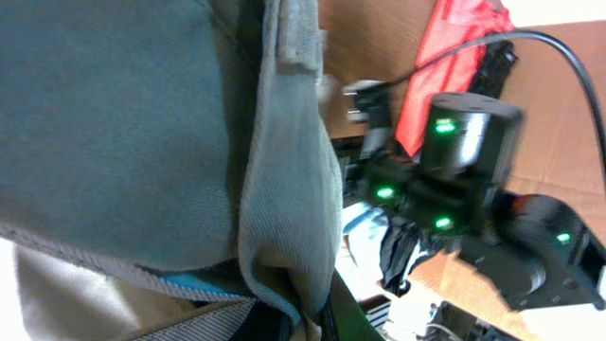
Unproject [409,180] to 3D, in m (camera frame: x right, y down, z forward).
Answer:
(0.095, 0.009, 0.281)

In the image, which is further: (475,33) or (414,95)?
(475,33)

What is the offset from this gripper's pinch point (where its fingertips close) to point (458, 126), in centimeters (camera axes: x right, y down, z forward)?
(11.1, -6.5, 12.4)

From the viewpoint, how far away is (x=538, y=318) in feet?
0.734

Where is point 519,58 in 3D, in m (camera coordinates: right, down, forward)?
(0.579, -0.305, 0.824)

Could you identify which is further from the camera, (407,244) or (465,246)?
(407,244)

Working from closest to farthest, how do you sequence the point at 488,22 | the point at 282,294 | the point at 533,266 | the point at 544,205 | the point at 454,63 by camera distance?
the point at 282,294 < the point at 533,266 < the point at 544,205 < the point at 454,63 < the point at 488,22

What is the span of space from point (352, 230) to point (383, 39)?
314 millimetres

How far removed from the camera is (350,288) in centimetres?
58.6

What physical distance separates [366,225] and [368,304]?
0.203m

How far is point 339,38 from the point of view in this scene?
1.324ft

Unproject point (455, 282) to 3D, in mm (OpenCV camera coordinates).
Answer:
(426, 317, 865)

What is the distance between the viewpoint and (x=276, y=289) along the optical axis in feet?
0.242

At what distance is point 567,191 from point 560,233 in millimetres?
695

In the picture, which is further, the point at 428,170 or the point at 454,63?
the point at 454,63

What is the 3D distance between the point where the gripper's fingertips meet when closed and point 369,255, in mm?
528

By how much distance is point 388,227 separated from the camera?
575mm

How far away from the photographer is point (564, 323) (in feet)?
0.700

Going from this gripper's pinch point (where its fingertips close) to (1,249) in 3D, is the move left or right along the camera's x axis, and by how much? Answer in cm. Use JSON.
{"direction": "left", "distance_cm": 21.9}

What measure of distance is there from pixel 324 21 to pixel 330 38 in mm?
23

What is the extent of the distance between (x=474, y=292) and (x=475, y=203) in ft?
2.439

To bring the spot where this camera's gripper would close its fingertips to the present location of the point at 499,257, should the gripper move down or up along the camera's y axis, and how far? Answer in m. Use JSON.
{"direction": "down", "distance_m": 0.028}

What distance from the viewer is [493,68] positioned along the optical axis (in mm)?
737

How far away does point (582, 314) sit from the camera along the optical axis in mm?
204

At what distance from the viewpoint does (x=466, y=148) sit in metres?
0.224

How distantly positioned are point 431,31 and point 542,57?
0.469 meters

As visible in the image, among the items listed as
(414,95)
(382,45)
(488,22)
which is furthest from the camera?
(488,22)
